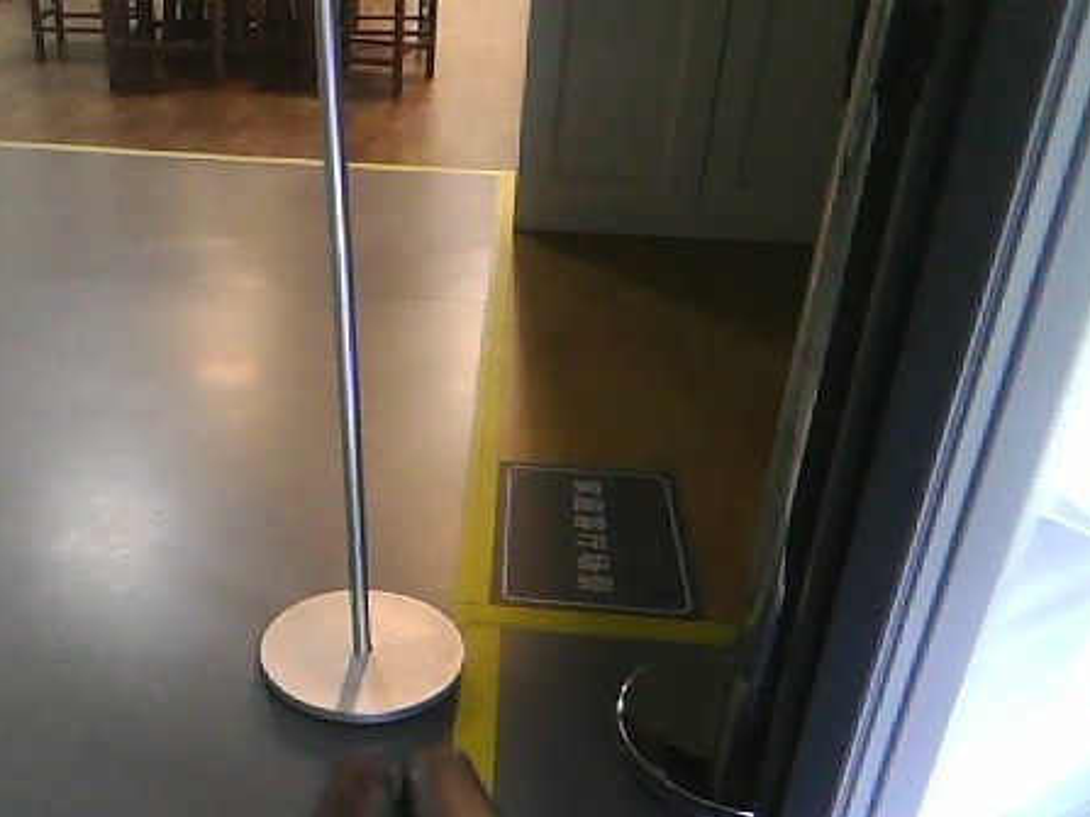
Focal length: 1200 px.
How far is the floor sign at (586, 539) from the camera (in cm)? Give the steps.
Physical span ≈ 28.0 cm
Edge pixels: (500, 534), (680, 546)
Span in pixels = √((680 − 500)² + (546 − 534)²) = 180 px
Distance = focal length × physical span ÷ span in pixels = 1200 × 28.0 ÷ 180 = 186.7 cm
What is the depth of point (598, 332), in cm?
264.5
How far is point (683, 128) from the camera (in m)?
3.15
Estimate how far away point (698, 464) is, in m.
2.12
